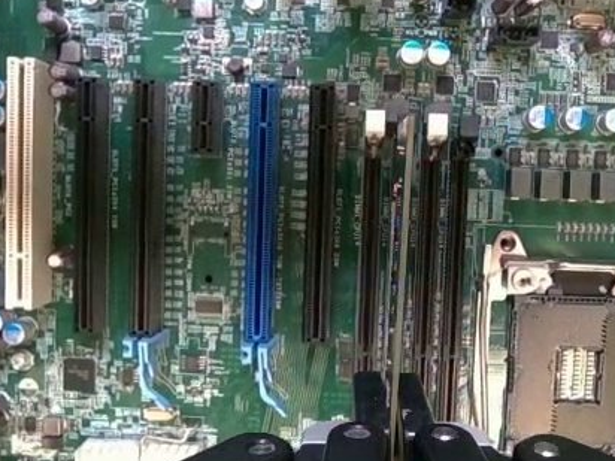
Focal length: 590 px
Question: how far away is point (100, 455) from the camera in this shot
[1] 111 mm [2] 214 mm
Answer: 2

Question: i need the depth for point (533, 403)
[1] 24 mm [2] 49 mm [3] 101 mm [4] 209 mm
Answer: 4

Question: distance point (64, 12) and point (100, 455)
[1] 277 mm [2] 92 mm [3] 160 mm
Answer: 3

